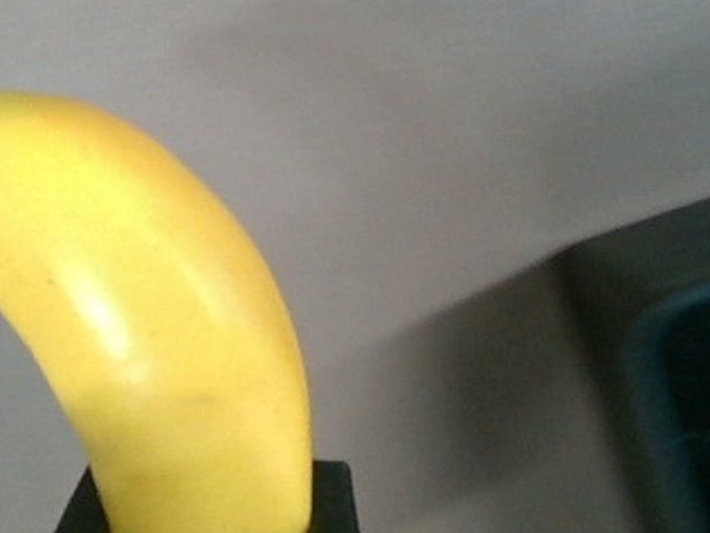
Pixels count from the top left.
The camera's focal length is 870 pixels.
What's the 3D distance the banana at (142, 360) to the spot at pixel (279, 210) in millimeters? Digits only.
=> 189
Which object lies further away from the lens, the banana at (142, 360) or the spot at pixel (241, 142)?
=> spot at pixel (241, 142)
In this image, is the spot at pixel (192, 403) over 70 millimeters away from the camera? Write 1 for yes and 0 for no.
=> 1
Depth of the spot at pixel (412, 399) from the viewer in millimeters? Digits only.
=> 328
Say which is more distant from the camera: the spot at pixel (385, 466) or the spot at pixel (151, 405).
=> spot at pixel (385, 466)
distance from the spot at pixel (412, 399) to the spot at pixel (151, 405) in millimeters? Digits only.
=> 211
